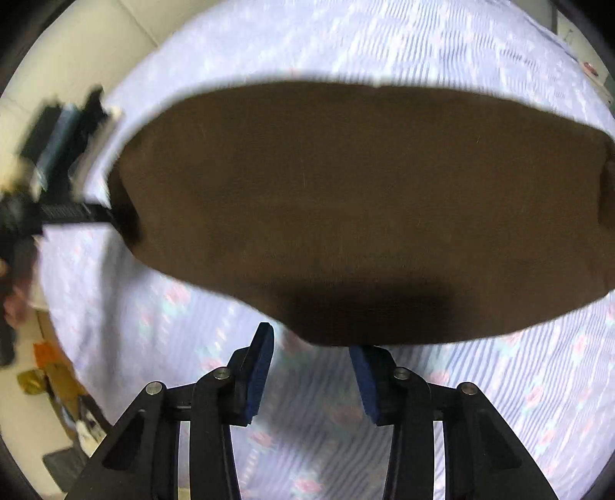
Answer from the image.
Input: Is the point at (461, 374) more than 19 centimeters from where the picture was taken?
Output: No
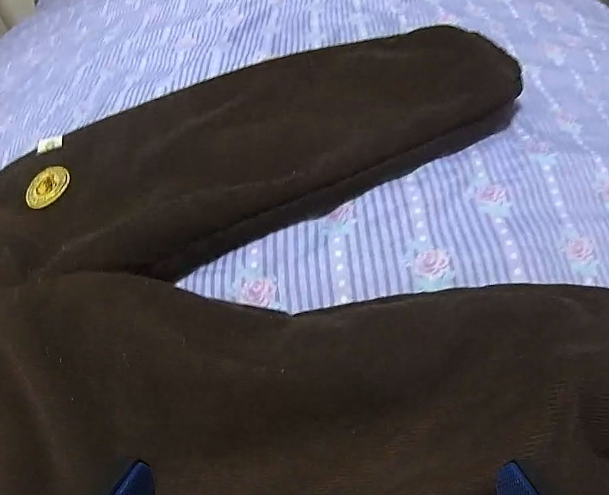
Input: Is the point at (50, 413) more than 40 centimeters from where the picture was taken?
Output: No
